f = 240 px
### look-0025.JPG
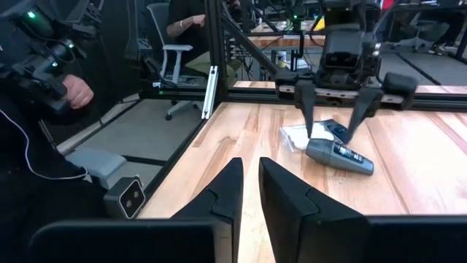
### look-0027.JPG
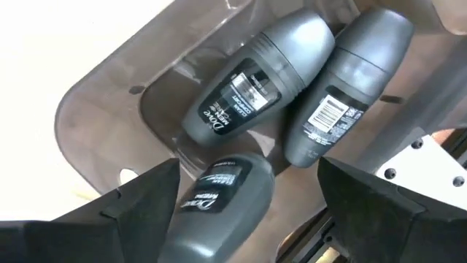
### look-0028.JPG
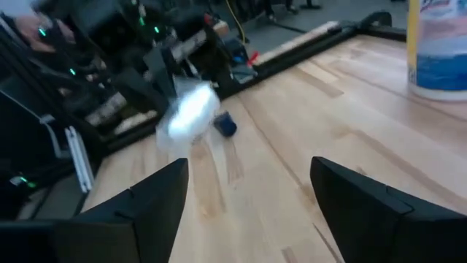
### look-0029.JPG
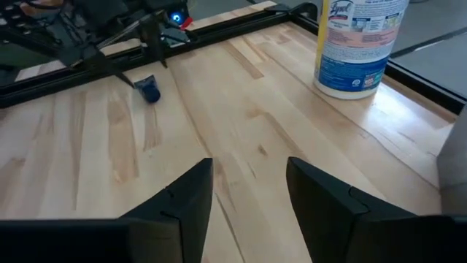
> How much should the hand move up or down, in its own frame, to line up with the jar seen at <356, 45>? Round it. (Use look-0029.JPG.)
up by 2 inches
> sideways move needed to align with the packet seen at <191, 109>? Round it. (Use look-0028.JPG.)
left by 2 inches
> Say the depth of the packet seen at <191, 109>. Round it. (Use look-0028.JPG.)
8 inches
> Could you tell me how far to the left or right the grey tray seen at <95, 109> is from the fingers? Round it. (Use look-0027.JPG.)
left by 4 inches
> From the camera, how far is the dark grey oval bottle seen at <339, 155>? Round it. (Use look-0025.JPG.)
15 inches
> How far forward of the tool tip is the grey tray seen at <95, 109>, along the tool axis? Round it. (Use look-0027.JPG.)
3 inches
